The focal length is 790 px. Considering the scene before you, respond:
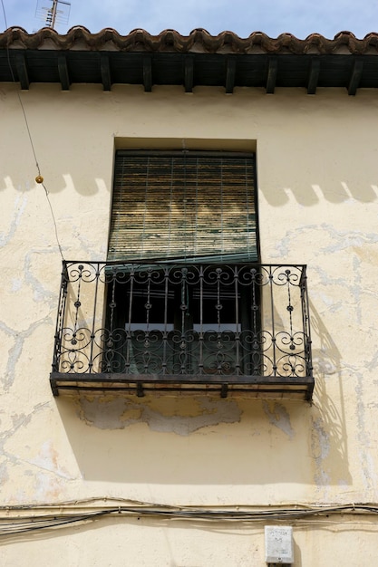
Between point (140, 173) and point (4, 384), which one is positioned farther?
point (140, 173)

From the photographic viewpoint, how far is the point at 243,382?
6.73 meters

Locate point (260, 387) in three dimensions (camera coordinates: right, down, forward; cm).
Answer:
(62, 90, 684)

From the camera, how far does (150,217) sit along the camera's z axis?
8297mm

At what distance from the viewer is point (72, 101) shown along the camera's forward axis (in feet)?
28.8

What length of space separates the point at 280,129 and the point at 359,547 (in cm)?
444

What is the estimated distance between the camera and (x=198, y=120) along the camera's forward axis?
8.70m

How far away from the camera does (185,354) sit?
7254mm

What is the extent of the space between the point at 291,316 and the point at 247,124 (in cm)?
240

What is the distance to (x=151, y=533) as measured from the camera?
21.2ft

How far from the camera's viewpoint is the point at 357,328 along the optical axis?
745cm

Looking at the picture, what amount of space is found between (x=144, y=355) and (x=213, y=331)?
0.75 meters

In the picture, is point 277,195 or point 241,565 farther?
point 277,195

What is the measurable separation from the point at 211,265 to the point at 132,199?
1405 millimetres

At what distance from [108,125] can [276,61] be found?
1962 mm

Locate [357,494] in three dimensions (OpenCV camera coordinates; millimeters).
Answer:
(1423, 1778, 6641)

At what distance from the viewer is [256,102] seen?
8.79 metres

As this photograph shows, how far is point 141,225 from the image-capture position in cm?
823

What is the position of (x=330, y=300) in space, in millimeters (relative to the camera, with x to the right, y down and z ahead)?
(1367, 162, 7605)

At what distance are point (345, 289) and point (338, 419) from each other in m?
1.34
